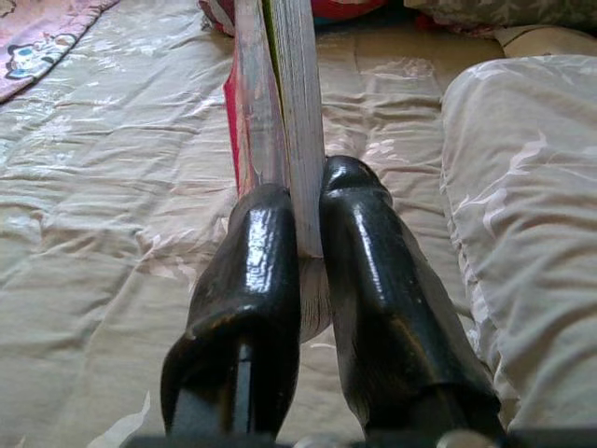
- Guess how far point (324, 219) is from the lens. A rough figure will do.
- Around 3 in
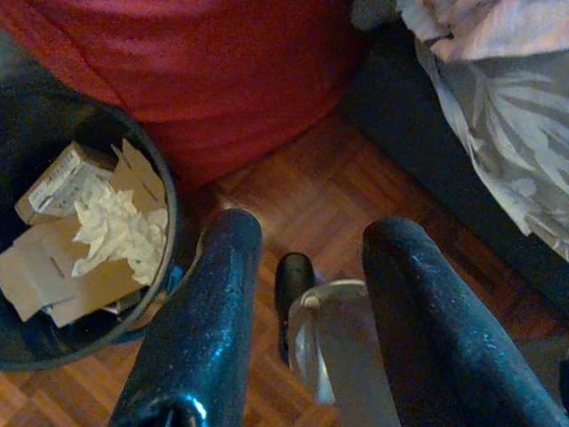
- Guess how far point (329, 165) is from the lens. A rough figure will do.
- Around 26 in
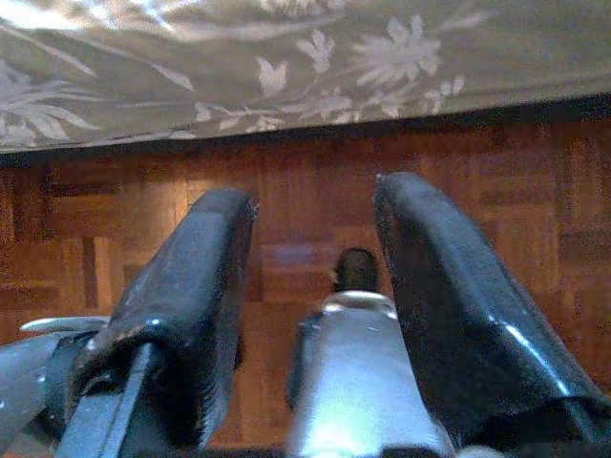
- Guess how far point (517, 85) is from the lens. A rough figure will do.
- Around 18 in
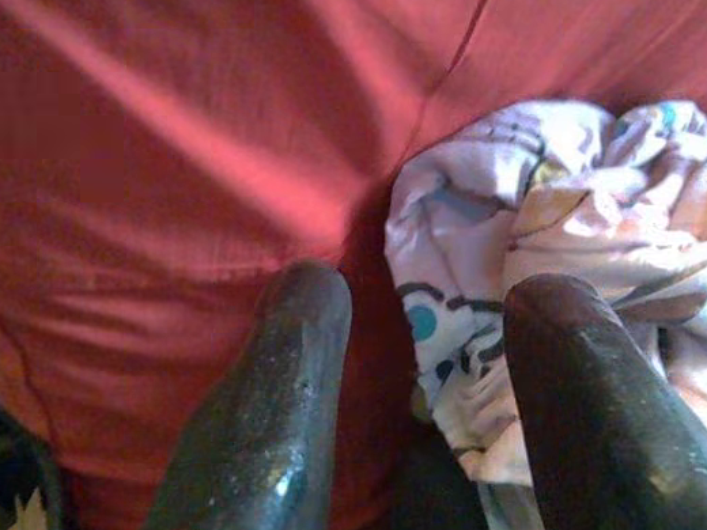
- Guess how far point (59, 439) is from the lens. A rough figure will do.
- Around 17 in
